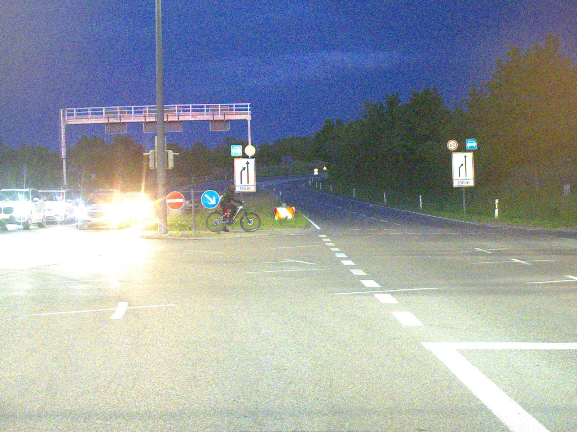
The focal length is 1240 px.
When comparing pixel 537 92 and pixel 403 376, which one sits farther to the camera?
pixel 537 92

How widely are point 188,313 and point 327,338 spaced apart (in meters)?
3.40

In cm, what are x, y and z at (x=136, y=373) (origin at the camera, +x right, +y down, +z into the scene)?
(-127, 132, 1034)

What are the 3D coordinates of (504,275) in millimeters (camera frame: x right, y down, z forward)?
(3970, 1100, 22748)

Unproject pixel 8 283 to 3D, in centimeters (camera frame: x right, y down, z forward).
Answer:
(-467, 112, 2061)

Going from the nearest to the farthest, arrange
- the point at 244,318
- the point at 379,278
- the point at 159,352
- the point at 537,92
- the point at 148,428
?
the point at 148,428 < the point at 159,352 < the point at 244,318 < the point at 379,278 < the point at 537,92

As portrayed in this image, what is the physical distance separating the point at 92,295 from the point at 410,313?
517cm

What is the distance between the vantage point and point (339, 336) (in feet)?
43.1

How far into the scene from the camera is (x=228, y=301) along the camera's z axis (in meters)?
17.3

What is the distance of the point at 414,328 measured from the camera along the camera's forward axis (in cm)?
1385

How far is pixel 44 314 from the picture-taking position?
1564 centimetres

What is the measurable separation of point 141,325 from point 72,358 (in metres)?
2.81

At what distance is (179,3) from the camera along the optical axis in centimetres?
3950

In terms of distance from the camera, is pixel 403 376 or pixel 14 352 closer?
pixel 403 376

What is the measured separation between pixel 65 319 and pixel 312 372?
5277mm

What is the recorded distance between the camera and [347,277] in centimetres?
2235

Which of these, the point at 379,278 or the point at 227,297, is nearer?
the point at 227,297

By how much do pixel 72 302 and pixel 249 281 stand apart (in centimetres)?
455

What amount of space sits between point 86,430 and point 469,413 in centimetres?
263

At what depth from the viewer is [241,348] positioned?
39.6 ft

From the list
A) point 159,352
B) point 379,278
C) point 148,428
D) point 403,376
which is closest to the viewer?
point 148,428

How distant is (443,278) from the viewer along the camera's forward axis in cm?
2199

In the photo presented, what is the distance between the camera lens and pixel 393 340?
505 inches
